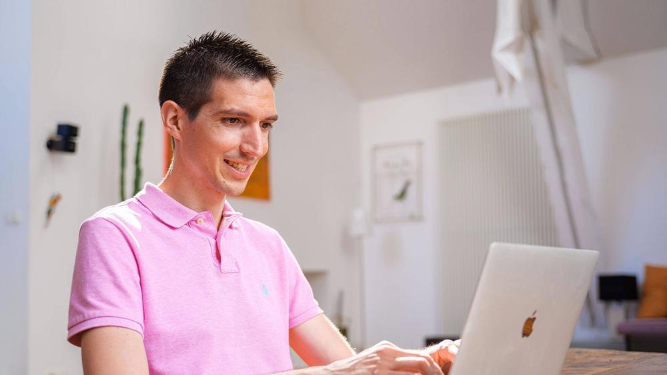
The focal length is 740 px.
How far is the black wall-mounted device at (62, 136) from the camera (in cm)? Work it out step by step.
Opposite edges: (45, 144), (77, 143)
Physical size ≈ 20.9 cm
Size in pixels = sqrt((77 - 45)^2 + (144 - 143)^2) = 32 px
Depth = focal length * physical size / size in pixels = 740 * 20.9 / 32 = 483.3 cm
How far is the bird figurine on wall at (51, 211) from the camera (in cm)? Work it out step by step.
Opposite edges: (60, 193), (44, 226)
Physical size ≈ 24.3 cm
Size in pixels = sqrt((60 - 44)^2 + (226 - 193)^2) = 37 px
Depth = focal length * physical size / size in pixels = 740 * 24.3 / 37 = 486.0 cm
